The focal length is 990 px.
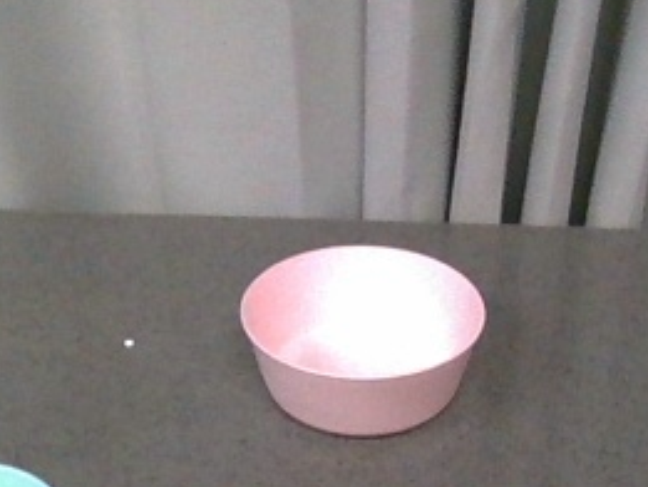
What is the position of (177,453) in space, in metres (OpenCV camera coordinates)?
(-0.070, 0.101, 0.466)

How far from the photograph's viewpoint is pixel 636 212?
0.660 meters

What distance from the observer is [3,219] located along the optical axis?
0.696 m

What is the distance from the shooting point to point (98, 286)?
610mm

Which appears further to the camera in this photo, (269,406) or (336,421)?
(269,406)

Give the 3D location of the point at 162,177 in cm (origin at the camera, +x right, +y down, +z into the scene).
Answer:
(-11.1, -4.3, 69.8)

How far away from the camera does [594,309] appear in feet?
1.907

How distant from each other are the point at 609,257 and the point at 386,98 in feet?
0.577

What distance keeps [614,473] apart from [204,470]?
191 millimetres

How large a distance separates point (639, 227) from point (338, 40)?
238 mm

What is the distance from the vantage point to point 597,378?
518 millimetres

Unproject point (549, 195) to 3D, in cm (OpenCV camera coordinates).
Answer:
(15.0, -3.1, 66.2)

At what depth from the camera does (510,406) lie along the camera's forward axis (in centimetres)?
49.6

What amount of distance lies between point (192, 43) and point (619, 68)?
262 mm

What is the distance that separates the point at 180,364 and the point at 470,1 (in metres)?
0.279

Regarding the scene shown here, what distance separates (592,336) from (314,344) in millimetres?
159

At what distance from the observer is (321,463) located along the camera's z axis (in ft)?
1.505

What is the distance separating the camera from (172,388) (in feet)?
1.686

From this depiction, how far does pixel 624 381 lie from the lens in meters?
0.515
